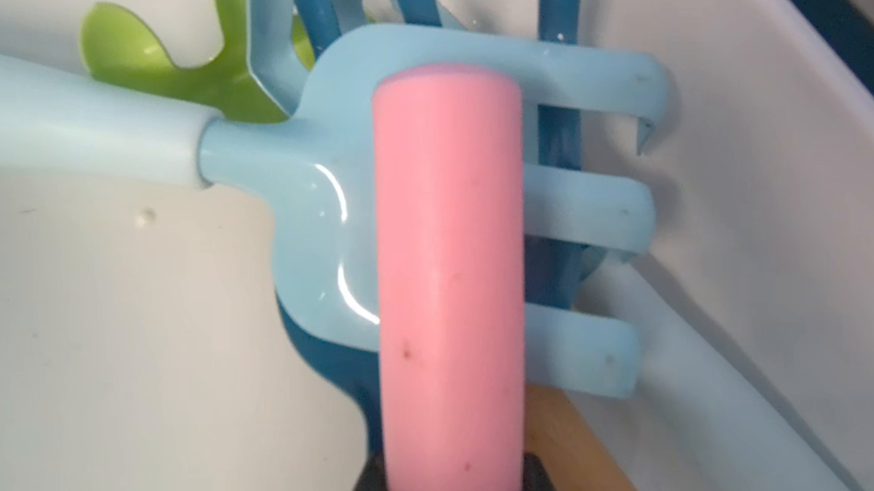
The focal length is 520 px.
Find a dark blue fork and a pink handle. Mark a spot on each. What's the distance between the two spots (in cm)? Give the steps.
Dark blue fork: at (560, 1), depth ~ 10.9 cm
Pink handle: at (449, 280), depth ~ 7.2 cm
Gap in the image plane ~ 5.5 cm
Depth gap = 10.9 - 7.2 = 3.7 cm
Straight-line distance = sqrt(gap in the image plane**2 + depth gap**2) = sqrt(5.5**2 + 3.7**2) = 6.6 cm
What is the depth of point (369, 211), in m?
0.095
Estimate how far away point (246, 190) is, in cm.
9.7
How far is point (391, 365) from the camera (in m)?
0.075
